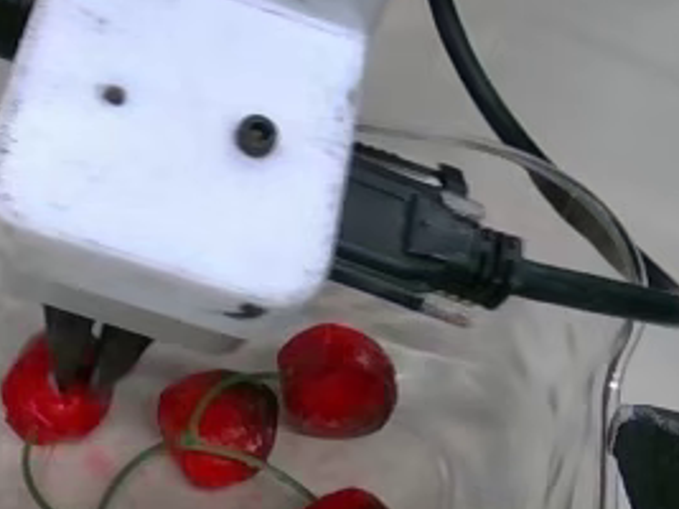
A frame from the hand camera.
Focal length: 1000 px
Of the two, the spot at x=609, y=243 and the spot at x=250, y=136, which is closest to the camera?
The spot at x=250, y=136

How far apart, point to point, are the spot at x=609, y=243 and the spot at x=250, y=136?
~4.9 inches

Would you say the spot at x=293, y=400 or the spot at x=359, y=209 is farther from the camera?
The spot at x=293, y=400

